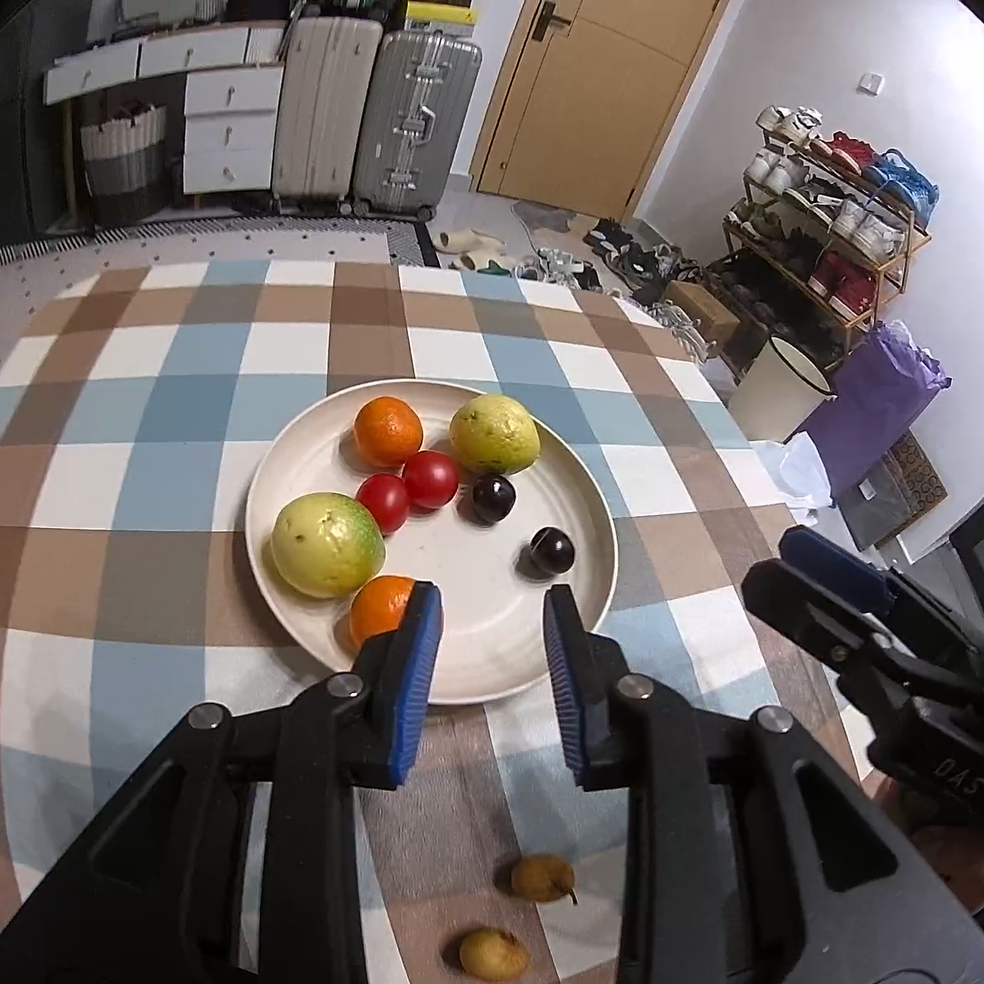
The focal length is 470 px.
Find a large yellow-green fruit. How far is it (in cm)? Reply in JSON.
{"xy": [327, 546], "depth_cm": 18.3}
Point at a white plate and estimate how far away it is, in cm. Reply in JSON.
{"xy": [492, 650], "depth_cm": 21.8}
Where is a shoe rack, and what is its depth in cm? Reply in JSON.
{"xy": [833, 172], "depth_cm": 96.4}
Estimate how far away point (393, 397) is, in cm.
28.7
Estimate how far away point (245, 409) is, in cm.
27.1
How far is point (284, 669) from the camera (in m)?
0.186
